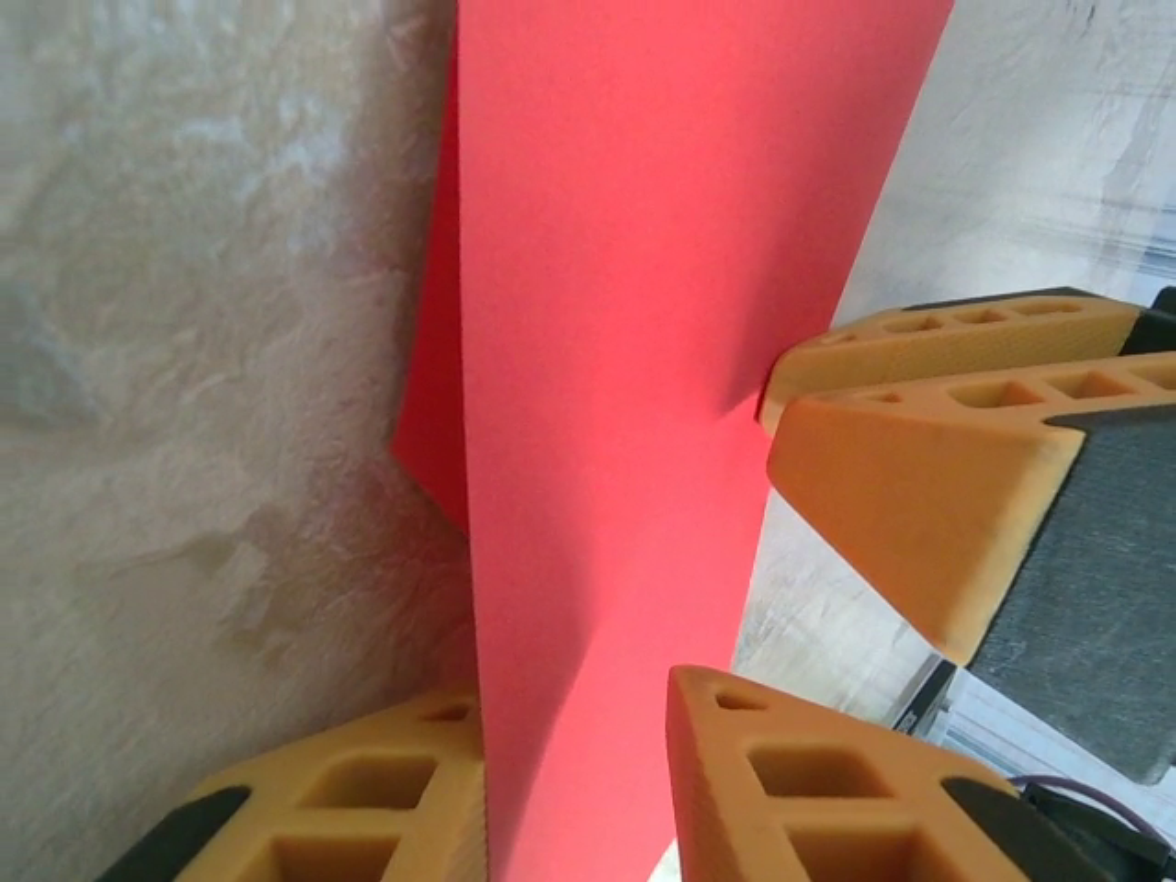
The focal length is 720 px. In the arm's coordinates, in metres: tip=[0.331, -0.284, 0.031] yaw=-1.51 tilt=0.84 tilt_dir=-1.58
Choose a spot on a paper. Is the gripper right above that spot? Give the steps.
Paper: at (645, 278)
Where the gripper would land: (557, 676)
Offset right in the image ≈ 0.023 m
Offset up in the image ≈ 0.050 m
Image right, in the arm's axes = (cos(yaw), sin(yaw)) = (cos(-1.51), sin(-1.51)) = (0.061, -0.998)
Image up, in the arm's axes = (-sin(yaw), cos(yaw)) = (0.998, 0.061)
Move = offset right × image right + offset up × image up = 0.023 × (0.061, -0.998) + 0.050 × (0.998, 0.061) = (0.051, -0.020) m
New position = tip + move = (0.331, -0.284) + (0.051, -0.020) = (0.382, -0.304) m
Length of the move = √(0.051² + (-0.020)²) = 0.055 m
Lined up (within 0.02 m)? 0.055 ≥ 0.02, so no
